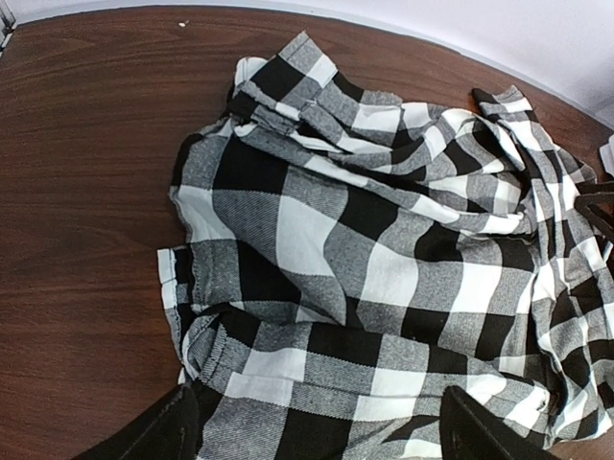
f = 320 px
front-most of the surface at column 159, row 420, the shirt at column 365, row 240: The surface at column 159, row 420.
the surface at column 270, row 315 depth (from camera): 19.2 cm.
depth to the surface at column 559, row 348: 24.8 cm.
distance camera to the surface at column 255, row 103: 18.5 cm.
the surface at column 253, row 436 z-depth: 13.8 cm.
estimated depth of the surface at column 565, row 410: 20.7 cm.
